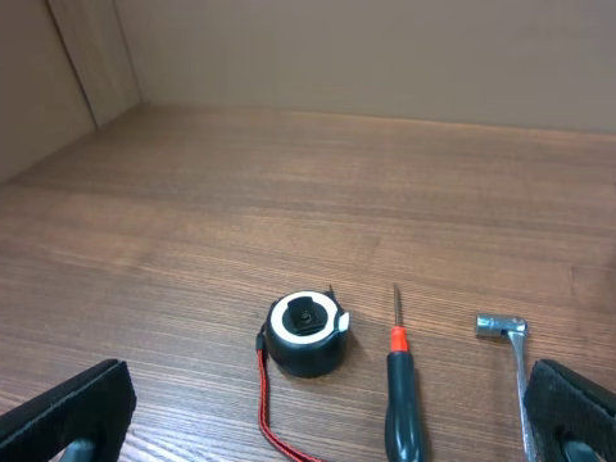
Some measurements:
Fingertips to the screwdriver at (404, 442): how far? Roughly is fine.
15 cm

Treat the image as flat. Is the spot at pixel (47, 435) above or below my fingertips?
below

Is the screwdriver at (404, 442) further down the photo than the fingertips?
yes

